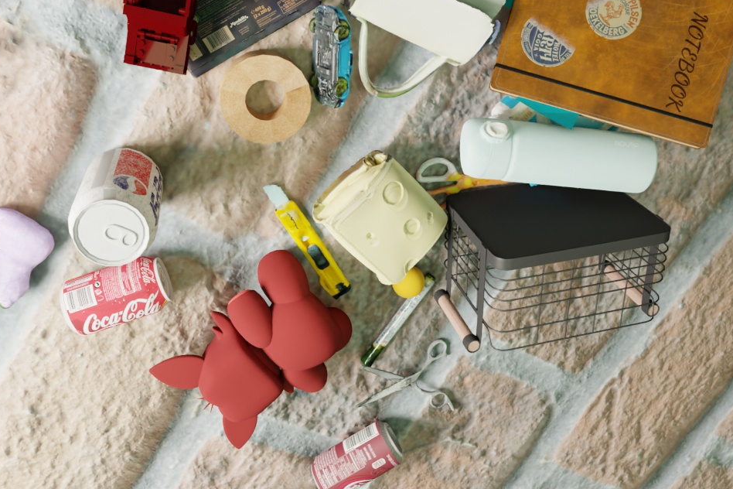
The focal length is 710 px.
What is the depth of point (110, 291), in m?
0.741
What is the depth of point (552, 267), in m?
0.755
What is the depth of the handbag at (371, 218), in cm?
79.8
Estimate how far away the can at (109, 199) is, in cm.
69.7
